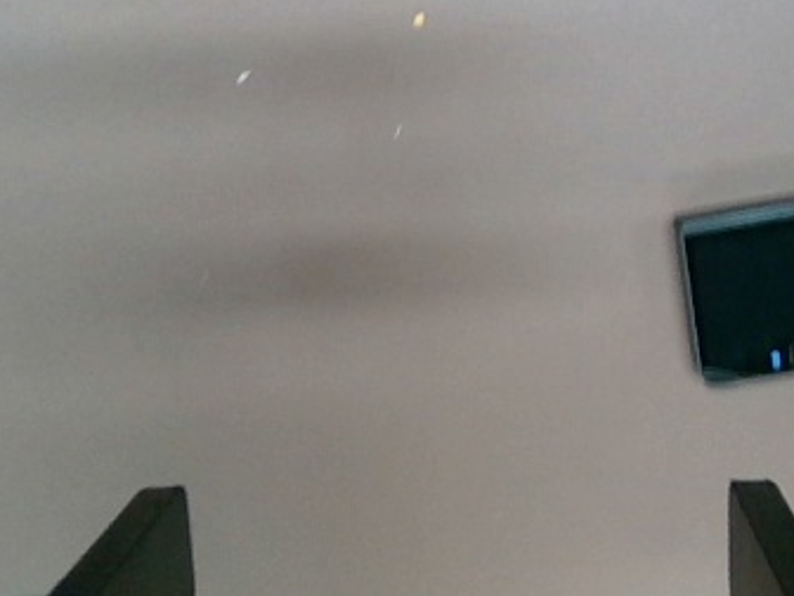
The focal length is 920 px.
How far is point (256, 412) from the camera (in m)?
0.445
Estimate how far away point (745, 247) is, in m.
0.421
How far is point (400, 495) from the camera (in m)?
0.455
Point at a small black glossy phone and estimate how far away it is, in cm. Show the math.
Position in the image: (764, 282)
Endpoints: (753, 204), (779, 372)
Size in the image = √((779 − 753)² + (372 − 204)²) = 170 px
Actual size ≈ 8.3 cm
Depth = focal length × actual size ÷ size in the image = 920 × 8.3 ÷ 170 = 44.9 cm
